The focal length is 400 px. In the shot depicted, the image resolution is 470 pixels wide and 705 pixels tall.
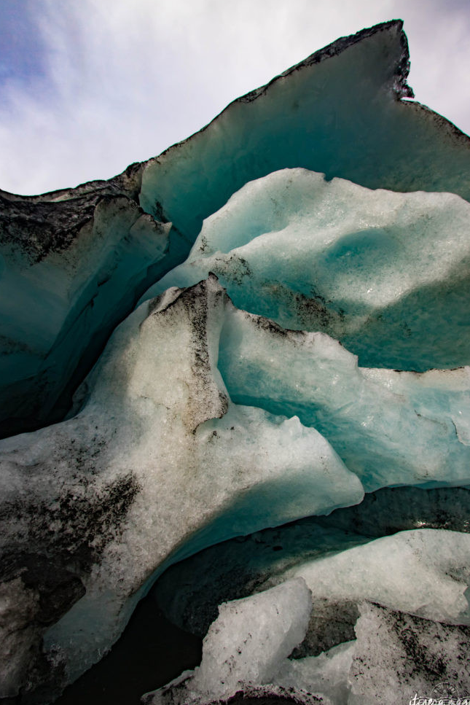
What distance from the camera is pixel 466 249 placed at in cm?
186

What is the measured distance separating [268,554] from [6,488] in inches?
41.9

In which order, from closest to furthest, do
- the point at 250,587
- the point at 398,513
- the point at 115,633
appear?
the point at 115,633 < the point at 250,587 < the point at 398,513

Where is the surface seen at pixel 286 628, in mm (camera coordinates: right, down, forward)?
(153, 826, 1205)

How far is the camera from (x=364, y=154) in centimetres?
240

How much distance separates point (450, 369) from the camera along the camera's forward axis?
1.87m

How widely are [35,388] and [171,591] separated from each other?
3.95 ft

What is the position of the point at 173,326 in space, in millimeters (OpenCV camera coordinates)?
(-255, -110, 1653)

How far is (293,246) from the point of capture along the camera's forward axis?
2071mm

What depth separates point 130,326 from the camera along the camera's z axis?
1.90 metres

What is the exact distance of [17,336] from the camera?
5.89 feet

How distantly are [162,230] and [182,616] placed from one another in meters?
1.74

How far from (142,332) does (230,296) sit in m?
0.58

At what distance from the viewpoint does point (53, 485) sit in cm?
136

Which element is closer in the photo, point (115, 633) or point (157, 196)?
point (115, 633)

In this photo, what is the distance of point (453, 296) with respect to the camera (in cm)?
195

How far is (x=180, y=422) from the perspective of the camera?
58.9 inches

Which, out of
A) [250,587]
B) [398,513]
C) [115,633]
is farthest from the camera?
[398,513]

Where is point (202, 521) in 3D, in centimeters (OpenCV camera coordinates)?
(-11, 58, 137)

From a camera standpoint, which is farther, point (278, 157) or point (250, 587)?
point (278, 157)

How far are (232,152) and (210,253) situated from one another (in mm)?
729

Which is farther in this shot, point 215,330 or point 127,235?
point 127,235

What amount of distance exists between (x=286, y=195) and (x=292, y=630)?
6.38 feet
